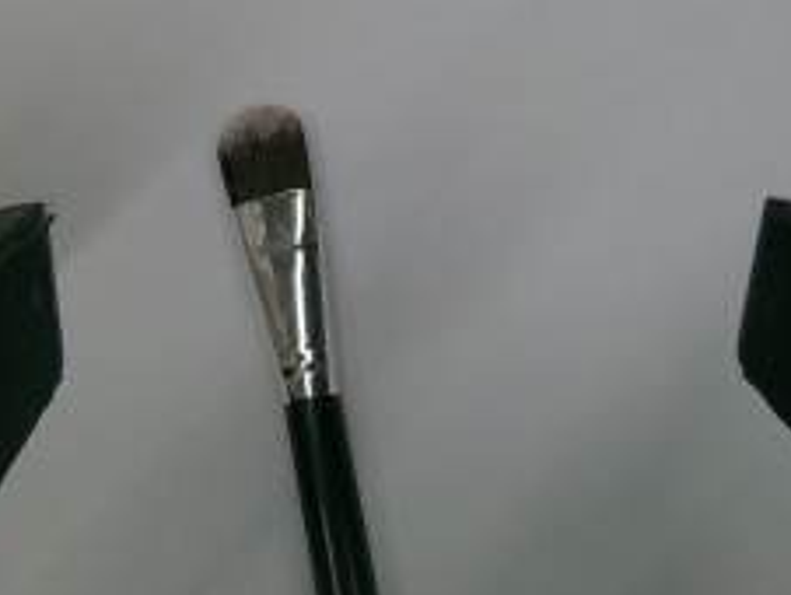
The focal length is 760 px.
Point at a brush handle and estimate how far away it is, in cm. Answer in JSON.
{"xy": [313, 414], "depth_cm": 15.6}
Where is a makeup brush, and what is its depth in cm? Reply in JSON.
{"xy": [260, 145], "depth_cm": 17.6}
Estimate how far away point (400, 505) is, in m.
0.154
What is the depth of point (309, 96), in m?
0.187
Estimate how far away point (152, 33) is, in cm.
19.8
